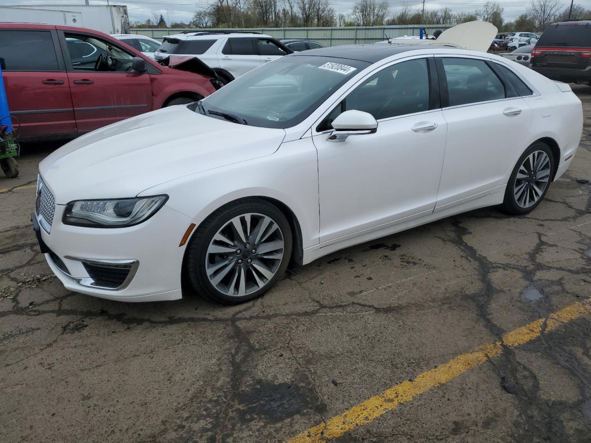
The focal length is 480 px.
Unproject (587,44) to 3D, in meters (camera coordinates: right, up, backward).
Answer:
(7.62, 4.62, -12.50)

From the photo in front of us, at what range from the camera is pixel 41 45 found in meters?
6.38

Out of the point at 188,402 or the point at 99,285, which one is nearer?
the point at 188,402

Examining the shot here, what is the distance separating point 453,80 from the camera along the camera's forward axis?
3.89 metres

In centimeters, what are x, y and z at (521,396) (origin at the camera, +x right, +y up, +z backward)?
(113, -87, -239)

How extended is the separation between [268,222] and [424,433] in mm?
1496

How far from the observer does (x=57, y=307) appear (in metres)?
3.12

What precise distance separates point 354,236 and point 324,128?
816mm

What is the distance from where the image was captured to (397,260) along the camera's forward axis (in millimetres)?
3793

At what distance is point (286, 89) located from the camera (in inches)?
144

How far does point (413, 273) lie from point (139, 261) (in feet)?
6.52

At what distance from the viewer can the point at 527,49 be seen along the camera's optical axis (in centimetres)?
1792

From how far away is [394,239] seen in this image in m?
4.19

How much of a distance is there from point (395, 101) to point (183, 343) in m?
2.28

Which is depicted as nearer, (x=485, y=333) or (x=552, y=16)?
(x=485, y=333)

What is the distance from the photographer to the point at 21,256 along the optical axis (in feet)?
12.4

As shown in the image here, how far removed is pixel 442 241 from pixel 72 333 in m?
2.95

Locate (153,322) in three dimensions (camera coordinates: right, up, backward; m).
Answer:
(-0.88, -0.63, -2.98)

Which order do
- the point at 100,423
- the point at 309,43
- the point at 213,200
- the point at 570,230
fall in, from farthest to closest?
the point at 309,43
the point at 570,230
the point at 213,200
the point at 100,423

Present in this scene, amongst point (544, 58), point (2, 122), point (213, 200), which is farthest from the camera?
point (544, 58)

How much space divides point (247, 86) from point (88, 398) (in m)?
2.64

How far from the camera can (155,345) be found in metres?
2.76

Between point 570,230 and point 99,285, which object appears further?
point 570,230
